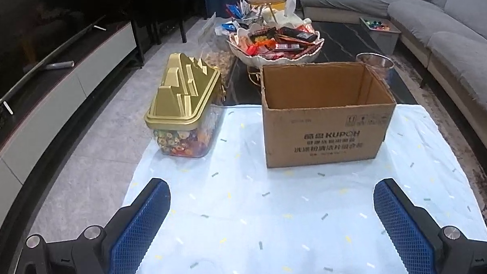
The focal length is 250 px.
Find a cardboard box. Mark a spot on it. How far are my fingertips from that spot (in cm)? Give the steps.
Where the fingertips would meet: at (271, 174), depth: about 13.1 cm
Cardboard box: at (325, 113), depth: about 39.4 cm
Forward = object depth - fingertip depth = 39.4 - 13.1 = 26.3 cm
Right of the fingertips: about 8.6 cm
Down from the fingertips: about -2.9 cm
Total distance = sqrt(forward^2 + right^2 + down^2) = sqrt(26.3^2 + 8.6^2 + (-2.9)^2) = 27.8 cm
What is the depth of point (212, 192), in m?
0.435
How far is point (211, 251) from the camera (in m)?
0.343
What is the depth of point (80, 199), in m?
0.810
